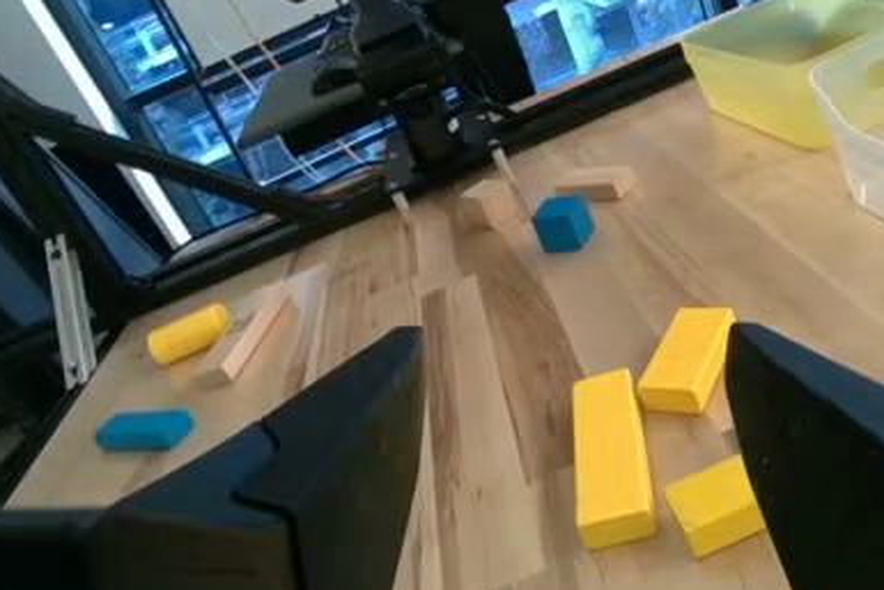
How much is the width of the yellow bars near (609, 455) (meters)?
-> 0.030 m
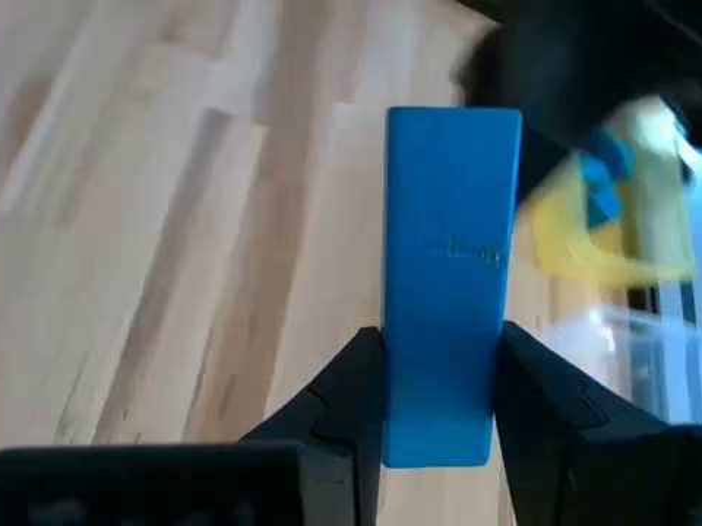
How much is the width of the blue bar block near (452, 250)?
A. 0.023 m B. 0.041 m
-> A.
